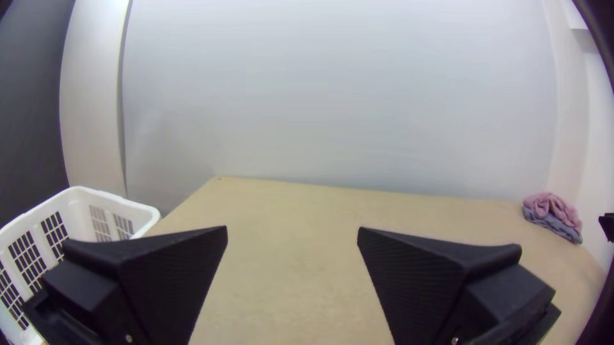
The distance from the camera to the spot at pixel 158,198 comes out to 64.1 centimeters.
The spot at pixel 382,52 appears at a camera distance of 46.7 centimeters.
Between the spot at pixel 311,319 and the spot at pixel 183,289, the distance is 18.2 centimeters.
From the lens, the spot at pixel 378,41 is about 45.7 centimeters away.
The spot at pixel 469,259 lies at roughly 4.3 centimeters from the camera.
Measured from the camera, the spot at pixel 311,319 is 19.7 centimeters away.
